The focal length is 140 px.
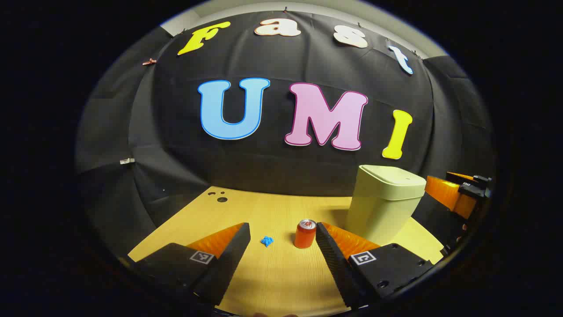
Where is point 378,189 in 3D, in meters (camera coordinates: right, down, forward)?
(0.234, 0.074, 0.276)

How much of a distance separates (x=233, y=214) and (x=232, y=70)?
2.330 feet

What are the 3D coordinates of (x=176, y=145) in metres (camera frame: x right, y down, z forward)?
(-0.560, -0.103, 0.593)

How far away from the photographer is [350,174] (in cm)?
65.7

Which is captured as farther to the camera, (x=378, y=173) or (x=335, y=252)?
(x=378, y=173)

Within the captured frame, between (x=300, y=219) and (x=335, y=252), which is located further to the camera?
(x=300, y=219)

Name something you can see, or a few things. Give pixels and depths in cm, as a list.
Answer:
- pale wooden desktop (272, 211): 56.6 cm
- small blue crumpled paper (266, 241): 38.0 cm
- pop can (305, 234): 33.9 cm

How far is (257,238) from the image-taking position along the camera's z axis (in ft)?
1.29

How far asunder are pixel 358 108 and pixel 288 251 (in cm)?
69.6

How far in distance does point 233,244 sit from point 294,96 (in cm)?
60.0

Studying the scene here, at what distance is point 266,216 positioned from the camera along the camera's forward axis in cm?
53.1

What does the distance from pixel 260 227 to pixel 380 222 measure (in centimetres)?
39.4

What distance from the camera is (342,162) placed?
25.08 inches

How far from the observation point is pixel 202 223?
0.42 meters

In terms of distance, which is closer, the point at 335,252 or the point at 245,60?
the point at 335,252

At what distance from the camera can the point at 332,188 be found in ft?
2.28

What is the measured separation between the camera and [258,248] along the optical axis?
13.80 inches

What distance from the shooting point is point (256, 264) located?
28.5cm
